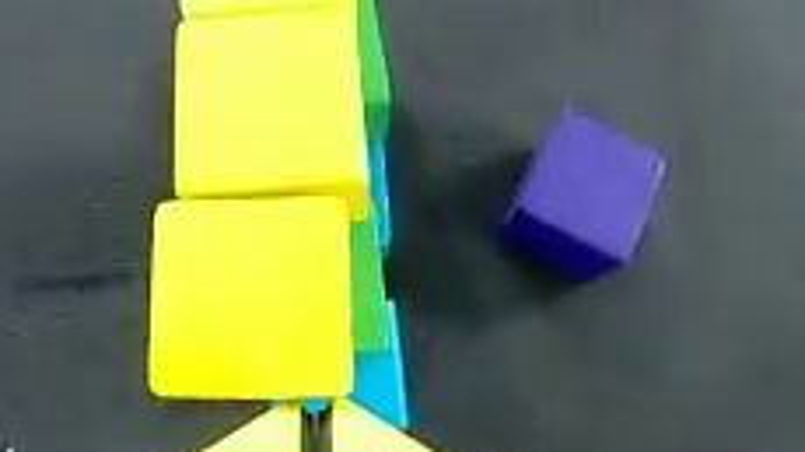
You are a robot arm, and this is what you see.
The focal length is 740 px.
Imagine wiping the image blank with a sideways stroke beginning at the right border. Does the yellow cube at [246, 271] vanish ahead of the centre point?
no
After a quarter turn counterclockwise, is the purple cube at [579, 215] below or above the yellow cube at [246, 271]?
above
Should someone behind the camera, looking the same way, grab the purple cube at [579, 215] with their left or right hand if they want to reach across their body?
left
If a second camera were placed far out along the first camera's view direction, facing back at it, which object would it see as closer, the purple cube at [579, 215] or the yellow cube at [246, 271]?
the purple cube
